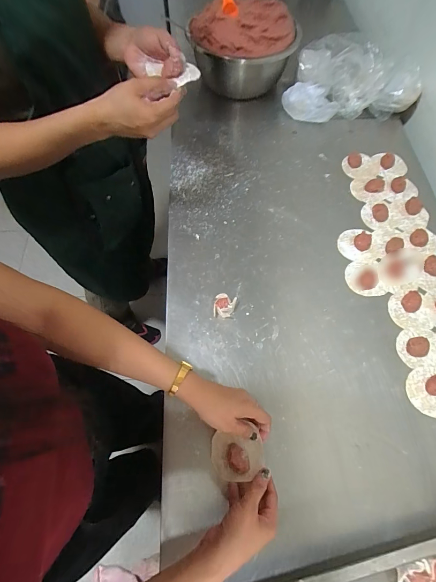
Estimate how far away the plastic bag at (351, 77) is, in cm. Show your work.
Edge pixels: (282, 95), (421, 89)
True size: about 35.5 cm
Size in pixels = sqrt((421 - 282)^2 + (95 - 89)^2) = 139 px
Focal length: about 300 px
Distance = focal length * true size / size in pixels = 300 * 35.5 / 139 = 76.6 cm
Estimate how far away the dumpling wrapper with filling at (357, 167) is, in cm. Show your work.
Edge pixels: (341, 165), (368, 165)
True size: about 6.6 cm
Size in pixels = 368 - 341 = 27 px
Distance = focal length * true size / size in pixels = 300 * 6.6 / 27 = 73.3 cm
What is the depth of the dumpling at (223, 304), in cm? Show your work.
Edge pixels: (226, 294), (221, 317)
True size: about 4.4 cm
Size in pixels = sqrt((226 - 221)^2 + (317 - 294)^2) = 24 px
Distance = focal length * true size / size in pixels = 300 * 4.4 / 24 = 55.0 cm
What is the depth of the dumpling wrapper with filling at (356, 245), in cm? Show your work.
Edge pixels: (337, 245), (372, 245)
True size: about 7.3 cm
Size in pixels = 372 - 337 = 35 px
Distance = focal length * true size / size in pixels = 300 * 7.3 / 35 = 62.6 cm
